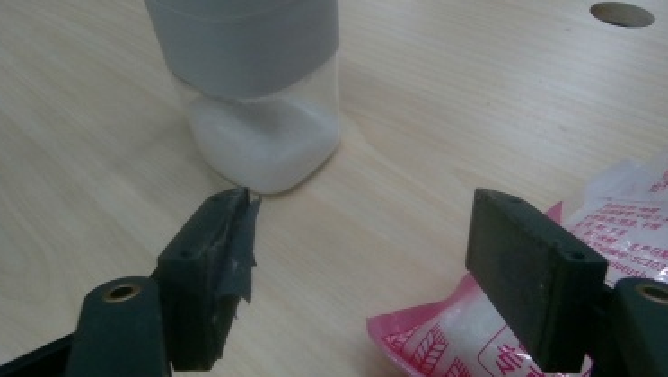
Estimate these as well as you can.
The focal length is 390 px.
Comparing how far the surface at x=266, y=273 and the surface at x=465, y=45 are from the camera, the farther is the surface at x=465, y=45.
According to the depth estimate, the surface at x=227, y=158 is 21.0 cm from the camera.
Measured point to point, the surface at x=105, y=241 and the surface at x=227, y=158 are 7.7 cm apart.
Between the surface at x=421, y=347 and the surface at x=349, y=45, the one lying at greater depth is the surface at x=349, y=45.
